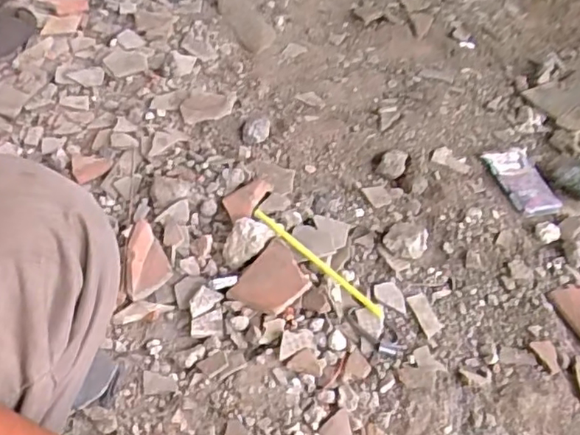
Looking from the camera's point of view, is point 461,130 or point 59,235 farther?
point 461,130

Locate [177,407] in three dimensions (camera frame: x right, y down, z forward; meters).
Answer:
(-0.114, 0.192, 0.587)

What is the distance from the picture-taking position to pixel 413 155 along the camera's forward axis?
2.660ft

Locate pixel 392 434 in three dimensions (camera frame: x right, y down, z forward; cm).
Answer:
(10.0, 21.1, 56.5)

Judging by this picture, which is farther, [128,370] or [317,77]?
[317,77]

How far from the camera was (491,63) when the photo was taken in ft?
3.28

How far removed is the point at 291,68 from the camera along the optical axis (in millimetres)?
1009

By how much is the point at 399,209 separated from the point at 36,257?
1.797ft

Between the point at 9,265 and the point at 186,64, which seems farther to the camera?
the point at 186,64

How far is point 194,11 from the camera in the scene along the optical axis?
1119 millimetres

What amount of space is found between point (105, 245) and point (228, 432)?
32.8cm

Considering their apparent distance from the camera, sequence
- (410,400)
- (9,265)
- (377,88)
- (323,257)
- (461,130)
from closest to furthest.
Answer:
(9,265) < (410,400) < (323,257) < (461,130) < (377,88)

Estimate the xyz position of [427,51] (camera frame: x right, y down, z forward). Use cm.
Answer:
(23.8, -28.7, 100.6)

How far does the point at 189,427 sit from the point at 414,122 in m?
0.54

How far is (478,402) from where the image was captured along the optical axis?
58.0 centimetres

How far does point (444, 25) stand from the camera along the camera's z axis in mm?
1052

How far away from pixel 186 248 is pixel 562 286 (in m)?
0.44

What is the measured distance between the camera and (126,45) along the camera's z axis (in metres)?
1.02

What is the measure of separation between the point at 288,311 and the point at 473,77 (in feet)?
1.81

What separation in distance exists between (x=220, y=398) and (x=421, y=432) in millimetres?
201

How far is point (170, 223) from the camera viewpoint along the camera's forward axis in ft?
2.41

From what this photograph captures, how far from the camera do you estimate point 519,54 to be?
1.01m

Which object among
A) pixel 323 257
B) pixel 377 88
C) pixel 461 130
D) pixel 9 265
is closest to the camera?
pixel 9 265
